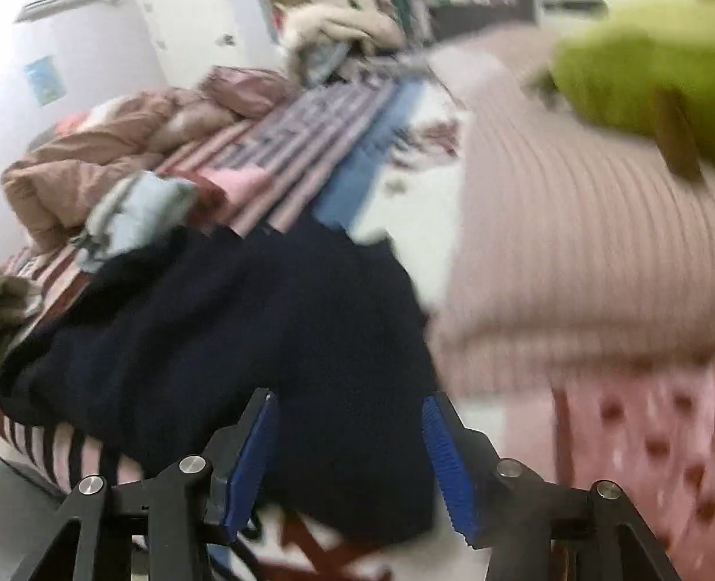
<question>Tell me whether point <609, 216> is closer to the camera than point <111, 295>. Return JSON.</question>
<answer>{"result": true}</answer>
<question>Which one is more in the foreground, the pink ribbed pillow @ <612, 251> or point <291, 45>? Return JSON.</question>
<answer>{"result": "pink ribbed pillow @ <612, 251>"}</answer>
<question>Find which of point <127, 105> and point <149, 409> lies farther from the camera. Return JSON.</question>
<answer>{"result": "point <127, 105>"}</answer>
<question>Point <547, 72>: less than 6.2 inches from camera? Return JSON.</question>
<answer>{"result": false}</answer>
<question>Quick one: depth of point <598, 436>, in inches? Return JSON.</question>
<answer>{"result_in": 6.4}</answer>
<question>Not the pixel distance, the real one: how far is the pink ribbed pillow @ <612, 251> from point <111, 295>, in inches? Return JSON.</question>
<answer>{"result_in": 16.3}</answer>
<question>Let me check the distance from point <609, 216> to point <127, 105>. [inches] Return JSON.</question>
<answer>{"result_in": 55.8}</answer>
